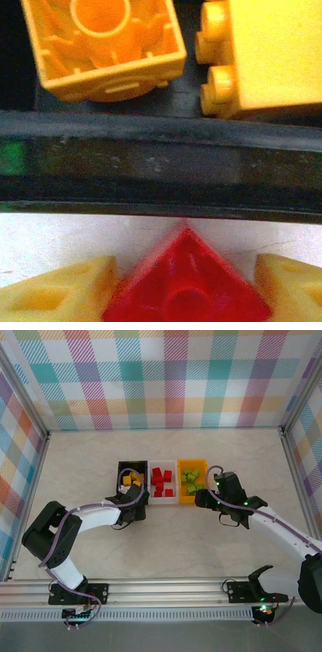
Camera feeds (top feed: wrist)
Find the real distance, not the image one, between point [317, 23] and the red brick @ [186, 309].
about 7.7 cm
Determine the distance from point [219, 225] to point [52, 70].
about 6.8 cm
how far is point [7, 270] from point [172, 266] in real life
about 5.7 cm
need distance point [70, 208] to point [114, 320]
about 3.3 cm
what depth is point [219, 225] at
about 9.5 cm
Compared with point [7, 270], is the red brick @ [186, 309] closer to the camera? Reply YES or NO.
YES
Estimate the distance from the camera to point [70, 208].
about 6.5 cm
